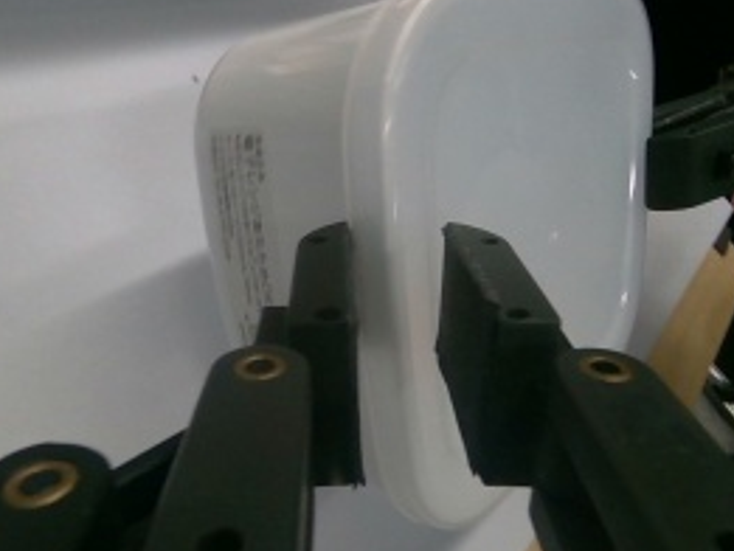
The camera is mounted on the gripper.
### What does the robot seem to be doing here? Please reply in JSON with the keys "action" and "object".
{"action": "gripping or about to grip the rim", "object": "translucent white plastic container"}

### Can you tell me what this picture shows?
A dark two-fingered gripper has its jaws on either side of the rim of a whitish plastic container with small printed text on its side, with another dark mechanical part at the right edge.

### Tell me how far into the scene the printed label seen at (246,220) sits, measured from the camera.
15.7 centimetres

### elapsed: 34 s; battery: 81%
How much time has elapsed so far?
34 seconds

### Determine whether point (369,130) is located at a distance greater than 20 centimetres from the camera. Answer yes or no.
no

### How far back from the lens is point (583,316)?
19.2 centimetres

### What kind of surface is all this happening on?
It's a plain, smooth white surface, like a tabletop.

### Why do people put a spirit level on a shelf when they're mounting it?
A spirit level shows whether the shelf is horizontal, so it doesn't end up sloping.

